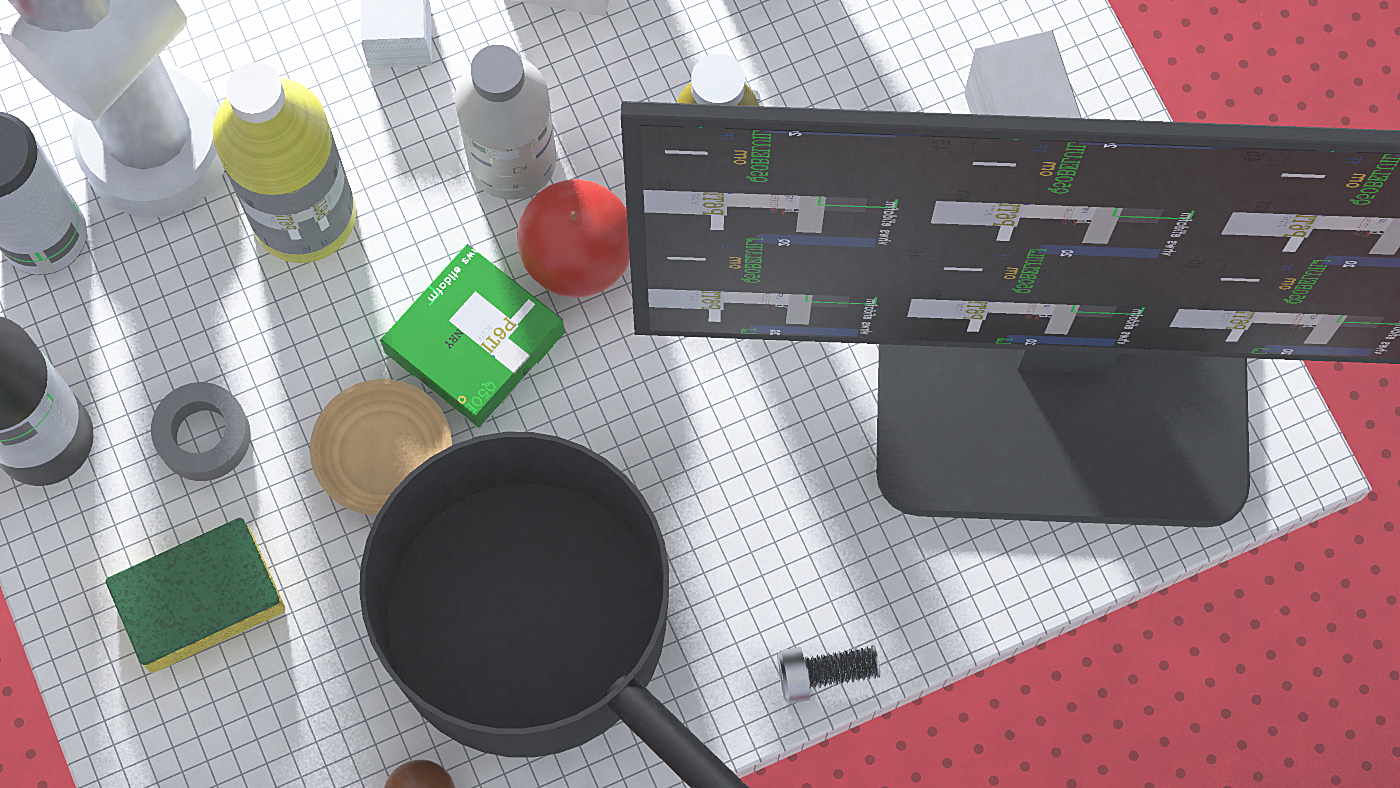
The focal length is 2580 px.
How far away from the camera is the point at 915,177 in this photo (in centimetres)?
122.7

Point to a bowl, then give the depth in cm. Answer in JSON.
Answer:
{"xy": [374, 441], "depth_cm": 152.9}

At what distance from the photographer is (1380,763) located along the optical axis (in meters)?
2.270

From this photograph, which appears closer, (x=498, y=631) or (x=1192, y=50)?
(x=498, y=631)

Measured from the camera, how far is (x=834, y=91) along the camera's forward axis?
1601 millimetres

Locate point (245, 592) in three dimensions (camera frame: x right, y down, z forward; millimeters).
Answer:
(-260, 114, 1475)

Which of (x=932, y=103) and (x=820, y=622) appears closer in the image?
(x=820, y=622)

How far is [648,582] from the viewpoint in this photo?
150.4 centimetres

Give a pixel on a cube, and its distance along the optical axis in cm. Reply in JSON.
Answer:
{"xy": [396, 33], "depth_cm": 156.8}

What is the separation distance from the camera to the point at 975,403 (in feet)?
5.023

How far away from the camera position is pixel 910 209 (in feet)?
4.157

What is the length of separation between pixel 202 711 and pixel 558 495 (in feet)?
0.788

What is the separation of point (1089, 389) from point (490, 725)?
40.5 cm

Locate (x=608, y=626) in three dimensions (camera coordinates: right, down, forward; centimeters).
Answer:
(-5.3, 13.5, 149.6)

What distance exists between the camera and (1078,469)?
4.984ft

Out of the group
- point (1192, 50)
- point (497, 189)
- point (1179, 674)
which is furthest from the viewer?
point (1192, 50)

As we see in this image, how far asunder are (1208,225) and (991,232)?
107 millimetres

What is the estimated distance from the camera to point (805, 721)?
1.485 m

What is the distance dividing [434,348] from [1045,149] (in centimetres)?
46.7
